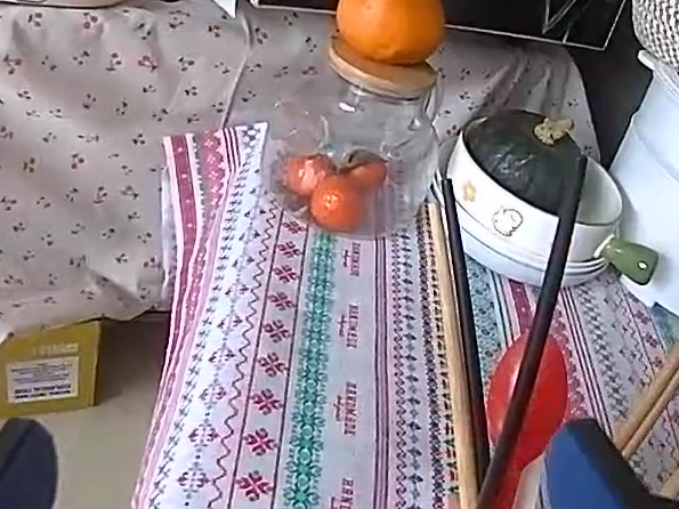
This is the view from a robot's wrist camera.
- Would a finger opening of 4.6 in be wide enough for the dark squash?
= Yes
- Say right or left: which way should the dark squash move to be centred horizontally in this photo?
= left
